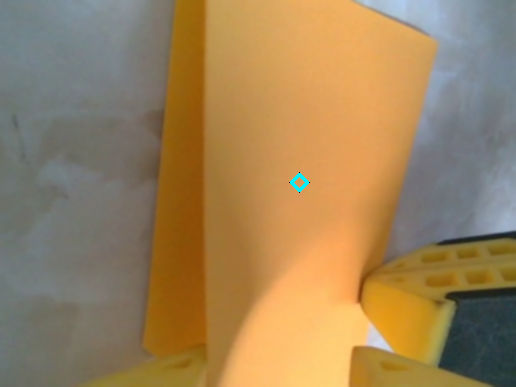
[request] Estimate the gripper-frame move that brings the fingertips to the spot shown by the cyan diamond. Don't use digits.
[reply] zero centimetres right / three centimetres up / four centimetres forward
